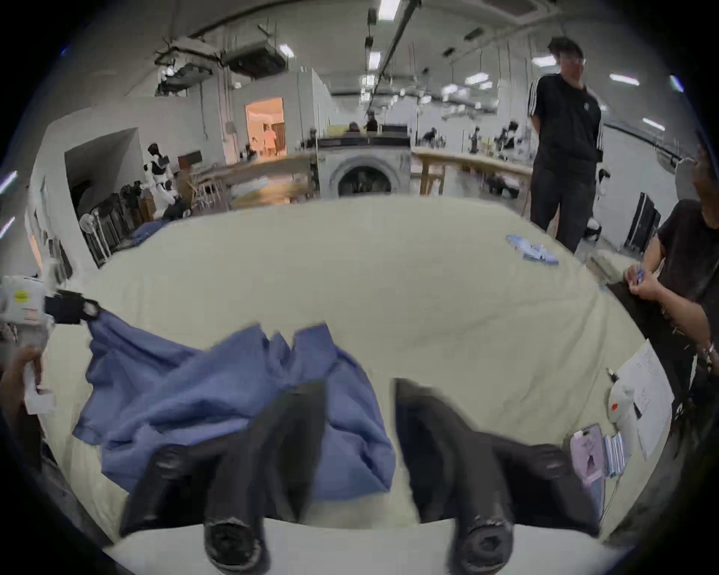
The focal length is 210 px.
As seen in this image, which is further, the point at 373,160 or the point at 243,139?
the point at 243,139

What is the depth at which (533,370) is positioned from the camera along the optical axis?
0.700ft

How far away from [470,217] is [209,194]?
15.342 ft

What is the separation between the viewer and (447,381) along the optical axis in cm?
22.1

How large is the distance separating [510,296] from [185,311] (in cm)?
60.8

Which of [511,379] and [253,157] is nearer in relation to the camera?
[511,379]

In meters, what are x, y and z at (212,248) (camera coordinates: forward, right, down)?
(0.516, -0.425, -0.113)

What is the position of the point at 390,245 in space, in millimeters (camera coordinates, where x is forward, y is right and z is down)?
(480, 72, -97)

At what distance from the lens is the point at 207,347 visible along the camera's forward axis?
0.842 feet

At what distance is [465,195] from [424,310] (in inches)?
156.17

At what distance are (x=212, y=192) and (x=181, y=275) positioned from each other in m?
4.252

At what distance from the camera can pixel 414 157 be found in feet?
3.784

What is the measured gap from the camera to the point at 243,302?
0.336 metres

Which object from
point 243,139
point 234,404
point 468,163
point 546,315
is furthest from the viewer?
point 243,139

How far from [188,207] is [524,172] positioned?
4.459 m

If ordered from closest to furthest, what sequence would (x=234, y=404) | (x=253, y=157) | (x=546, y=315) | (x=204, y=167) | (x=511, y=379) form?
(x=234, y=404)
(x=511, y=379)
(x=546, y=315)
(x=253, y=157)
(x=204, y=167)

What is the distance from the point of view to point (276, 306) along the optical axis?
326 millimetres

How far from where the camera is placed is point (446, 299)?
0.332m

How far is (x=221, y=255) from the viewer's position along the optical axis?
47.8 centimetres

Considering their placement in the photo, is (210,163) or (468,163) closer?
(468,163)

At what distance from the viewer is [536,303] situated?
1.023ft

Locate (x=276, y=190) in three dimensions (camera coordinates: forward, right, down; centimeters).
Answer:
(162.8, -71.5, -83.7)

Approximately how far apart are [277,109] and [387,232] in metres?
6.522
